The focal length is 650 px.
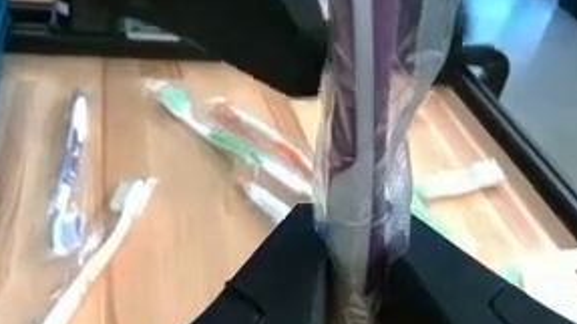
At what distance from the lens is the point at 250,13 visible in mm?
98

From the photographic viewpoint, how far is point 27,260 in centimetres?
39.2

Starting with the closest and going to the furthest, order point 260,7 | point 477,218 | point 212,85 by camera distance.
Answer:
1. point 260,7
2. point 477,218
3. point 212,85

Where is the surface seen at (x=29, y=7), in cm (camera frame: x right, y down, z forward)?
(-23.8, -14.3, 59.6)

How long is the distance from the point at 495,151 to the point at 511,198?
6.6cm

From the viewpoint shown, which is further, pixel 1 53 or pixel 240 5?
pixel 1 53

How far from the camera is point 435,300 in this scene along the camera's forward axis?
0.236 ft

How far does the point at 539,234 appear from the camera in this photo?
1.647 feet

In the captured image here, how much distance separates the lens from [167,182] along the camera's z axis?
473mm

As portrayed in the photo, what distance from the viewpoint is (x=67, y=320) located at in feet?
1.191

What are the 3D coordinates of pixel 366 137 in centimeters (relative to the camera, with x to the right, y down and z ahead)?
(1.0, -0.3, 8.5)

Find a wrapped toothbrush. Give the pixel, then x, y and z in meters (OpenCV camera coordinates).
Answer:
(366, 33), at (0.010, -0.016, 0.081)

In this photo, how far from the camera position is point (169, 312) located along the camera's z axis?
0.381 metres

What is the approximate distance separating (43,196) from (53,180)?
18mm

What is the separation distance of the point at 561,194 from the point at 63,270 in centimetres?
38.1

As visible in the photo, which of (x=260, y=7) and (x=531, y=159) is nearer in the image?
(x=260, y=7)

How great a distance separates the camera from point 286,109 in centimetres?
58.1

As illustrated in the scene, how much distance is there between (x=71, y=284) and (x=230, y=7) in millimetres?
316
